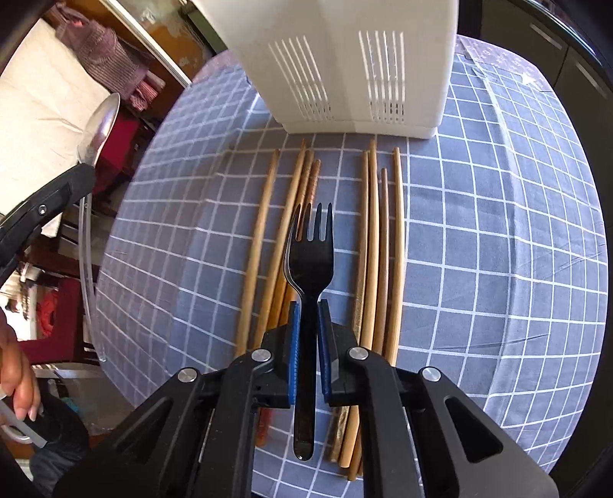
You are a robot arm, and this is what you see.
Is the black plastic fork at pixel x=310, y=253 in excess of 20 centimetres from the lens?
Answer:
No.
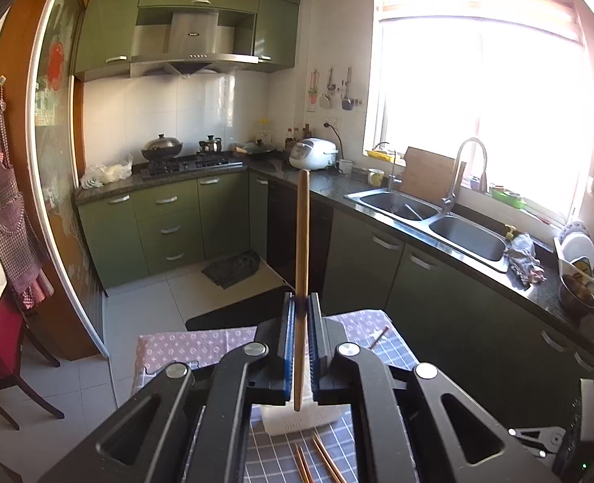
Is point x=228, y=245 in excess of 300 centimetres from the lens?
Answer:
No.
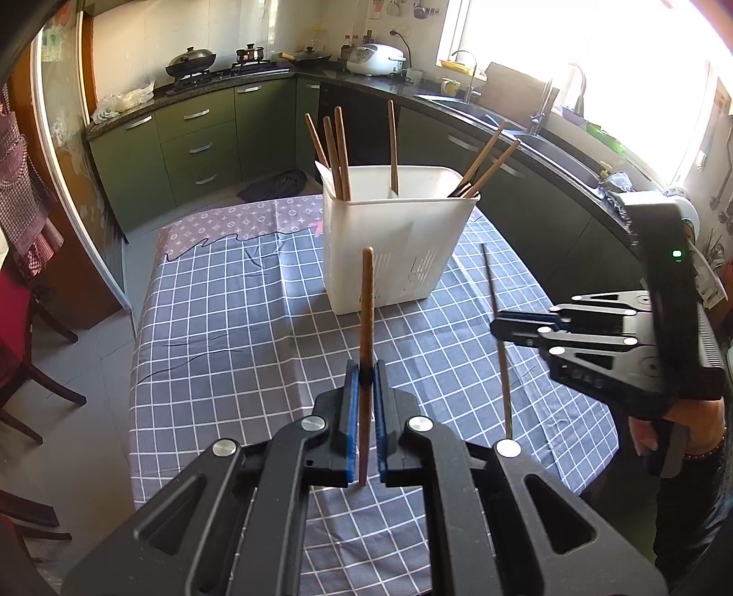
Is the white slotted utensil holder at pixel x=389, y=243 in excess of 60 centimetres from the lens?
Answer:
No.
